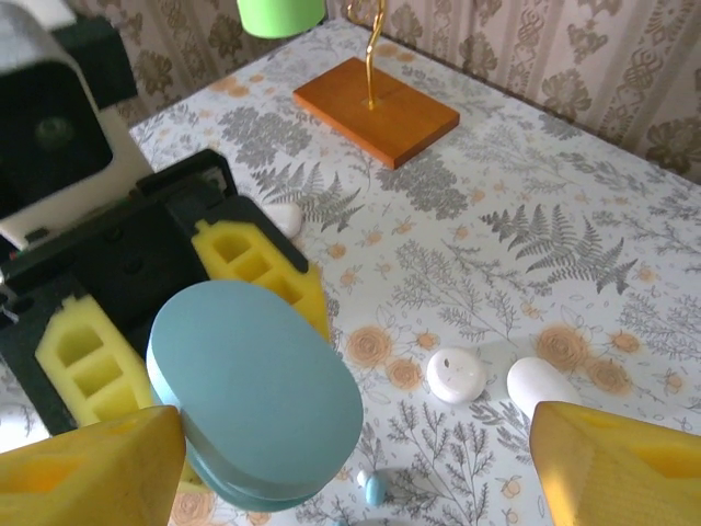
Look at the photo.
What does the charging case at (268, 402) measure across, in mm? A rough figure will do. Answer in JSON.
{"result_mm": 40}
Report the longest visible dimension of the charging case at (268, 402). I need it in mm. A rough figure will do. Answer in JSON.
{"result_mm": 60}
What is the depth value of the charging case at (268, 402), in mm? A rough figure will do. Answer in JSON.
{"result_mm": 101}
